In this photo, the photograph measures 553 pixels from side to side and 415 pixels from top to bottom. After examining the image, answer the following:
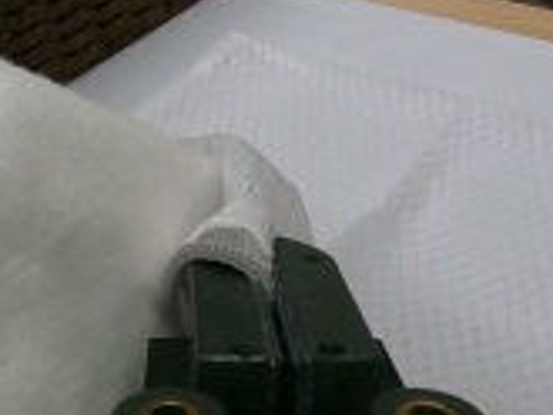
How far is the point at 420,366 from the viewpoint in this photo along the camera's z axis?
0.234 meters

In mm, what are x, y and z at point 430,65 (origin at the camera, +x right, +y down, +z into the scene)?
(75, -70, 379)

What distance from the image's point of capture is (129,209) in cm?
11.8

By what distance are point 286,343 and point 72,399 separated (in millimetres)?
40

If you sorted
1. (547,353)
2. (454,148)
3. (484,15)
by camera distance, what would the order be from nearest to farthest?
(547,353), (454,148), (484,15)

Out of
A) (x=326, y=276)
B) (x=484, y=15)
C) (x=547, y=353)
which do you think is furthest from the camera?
(x=484, y=15)

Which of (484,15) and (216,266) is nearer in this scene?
(216,266)

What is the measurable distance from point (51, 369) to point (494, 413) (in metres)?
0.156

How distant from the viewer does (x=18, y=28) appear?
1.068 ft

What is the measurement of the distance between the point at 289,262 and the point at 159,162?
35mm

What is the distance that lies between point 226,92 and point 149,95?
3.8 cm

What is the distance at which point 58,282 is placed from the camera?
107mm

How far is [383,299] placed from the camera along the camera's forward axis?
0.256 metres

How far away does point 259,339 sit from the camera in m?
0.082

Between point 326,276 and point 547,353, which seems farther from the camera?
point 547,353

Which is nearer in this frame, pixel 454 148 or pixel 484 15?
pixel 454 148

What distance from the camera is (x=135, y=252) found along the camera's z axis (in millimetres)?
116

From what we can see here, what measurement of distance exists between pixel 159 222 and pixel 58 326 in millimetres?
25

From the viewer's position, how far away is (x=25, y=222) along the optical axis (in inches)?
4.09

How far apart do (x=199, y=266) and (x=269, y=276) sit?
0.010m

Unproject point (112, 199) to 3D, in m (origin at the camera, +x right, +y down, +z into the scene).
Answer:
(-0.027, -0.001, 0.116)

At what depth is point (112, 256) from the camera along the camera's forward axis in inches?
4.47

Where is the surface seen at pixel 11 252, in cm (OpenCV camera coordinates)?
(-3.9, 0.7, 10.2)
